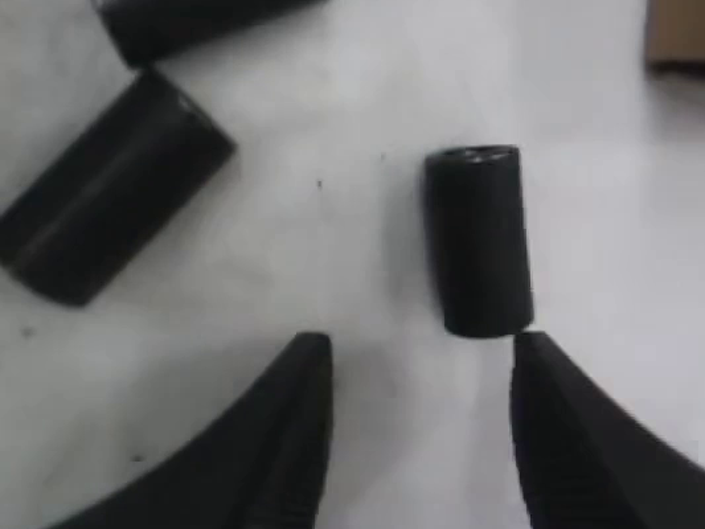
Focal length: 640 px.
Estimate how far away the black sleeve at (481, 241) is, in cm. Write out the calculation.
Real size ≈ 2.0 cm
Endpoints: (426, 247), (525, 238)
Size in the image = sqrt((525 - 426)^2 + (247 - 238)^2) = 99 px
Distance = focal length * real size / size in the image = 640 * 2.0 / 99 = 12.9 cm
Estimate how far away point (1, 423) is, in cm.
11.3
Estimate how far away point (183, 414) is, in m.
0.123
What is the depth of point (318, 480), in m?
0.105
